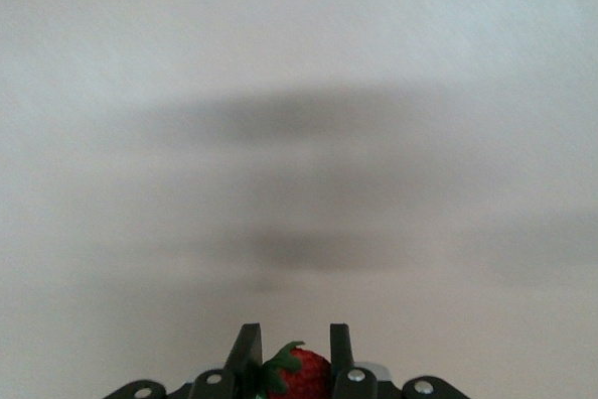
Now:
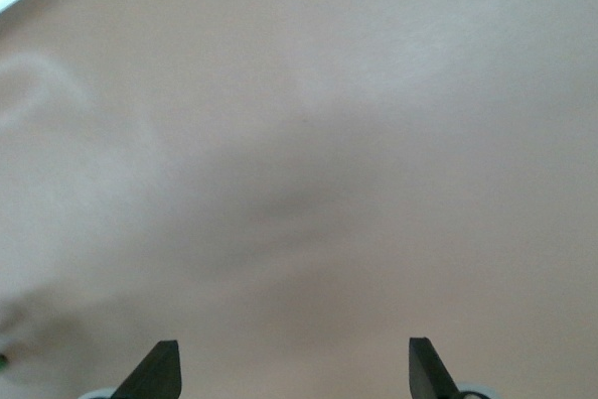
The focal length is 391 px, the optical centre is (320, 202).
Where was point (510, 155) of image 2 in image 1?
[593, 150]
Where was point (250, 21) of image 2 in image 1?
out of view
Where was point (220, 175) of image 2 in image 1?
[13, 29]
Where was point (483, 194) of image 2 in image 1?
[508, 213]
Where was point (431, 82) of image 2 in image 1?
out of view
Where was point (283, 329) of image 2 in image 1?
[99, 337]
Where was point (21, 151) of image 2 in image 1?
out of view
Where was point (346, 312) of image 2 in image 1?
[205, 343]
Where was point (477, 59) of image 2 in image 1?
out of view
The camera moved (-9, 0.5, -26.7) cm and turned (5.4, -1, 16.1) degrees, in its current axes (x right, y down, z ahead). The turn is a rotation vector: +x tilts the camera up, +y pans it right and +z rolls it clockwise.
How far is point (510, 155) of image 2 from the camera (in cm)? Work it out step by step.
In image 1: (593, 150)
Lens distortion: small
Corrected for the turn = (593, 150) rotated by (-5.4, 1, -16.1) degrees = (578, 112)
Shift in x = 578 − 510 = 68 px
Pixels from centre = 578 − 320 = 258 px
Depth = (focal length × move right − pixels from centre × move ahead) ÷ shift = (391 × (-9) − 258 × (-26.7)) ÷ 68 = (-3519 − (-6888.6)) ÷ 68 = 3369.6 ÷ 68 = 49.6 cm
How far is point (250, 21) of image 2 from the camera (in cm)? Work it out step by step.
In image 1: out of view, so can't triangulate
Depth ≈ 48.6 cm
